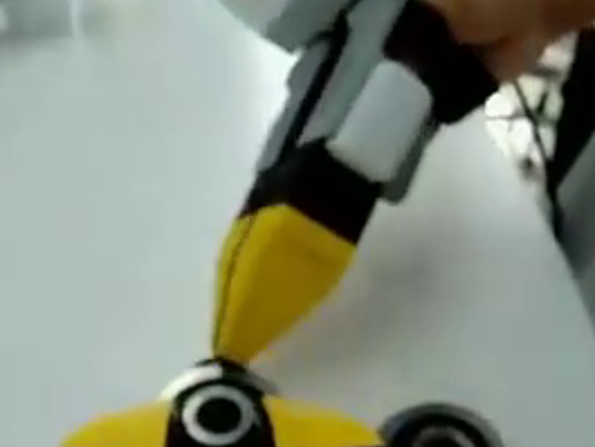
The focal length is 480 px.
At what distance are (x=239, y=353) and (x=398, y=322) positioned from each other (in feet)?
0.242

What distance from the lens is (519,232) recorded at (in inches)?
9.38

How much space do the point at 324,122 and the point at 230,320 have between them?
0.211 ft

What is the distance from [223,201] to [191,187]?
0.023 m

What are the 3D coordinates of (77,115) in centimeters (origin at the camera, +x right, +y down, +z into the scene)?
(-17.3, -8.5, 34.3)

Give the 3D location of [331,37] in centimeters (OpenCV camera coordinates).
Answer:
(1.5, -7.3, 18.0)

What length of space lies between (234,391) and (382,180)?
0.242ft

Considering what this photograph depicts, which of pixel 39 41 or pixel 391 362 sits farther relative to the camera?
pixel 39 41

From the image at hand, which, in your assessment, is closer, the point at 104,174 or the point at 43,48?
the point at 104,174

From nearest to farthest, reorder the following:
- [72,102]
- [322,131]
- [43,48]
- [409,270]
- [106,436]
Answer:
[106,436], [322,131], [409,270], [72,102], [43,48]

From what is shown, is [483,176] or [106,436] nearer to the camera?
[106,436]

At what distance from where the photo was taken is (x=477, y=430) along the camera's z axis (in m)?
0.123

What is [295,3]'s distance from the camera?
0.164 meters

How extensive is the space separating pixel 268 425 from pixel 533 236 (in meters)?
0.184

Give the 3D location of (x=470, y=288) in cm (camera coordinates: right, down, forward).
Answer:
(7.7, 2.9, 20.1)

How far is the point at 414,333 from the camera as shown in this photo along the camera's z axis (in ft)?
0.588

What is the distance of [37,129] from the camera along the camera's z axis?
322 millimetres

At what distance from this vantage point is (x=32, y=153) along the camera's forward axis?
287 mm

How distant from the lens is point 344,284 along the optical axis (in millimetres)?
201

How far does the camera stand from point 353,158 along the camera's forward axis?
0.436 feet

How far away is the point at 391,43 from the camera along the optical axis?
0.141 m

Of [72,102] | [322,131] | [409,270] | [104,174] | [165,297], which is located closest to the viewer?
[322,131]

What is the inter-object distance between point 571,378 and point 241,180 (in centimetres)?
19.7
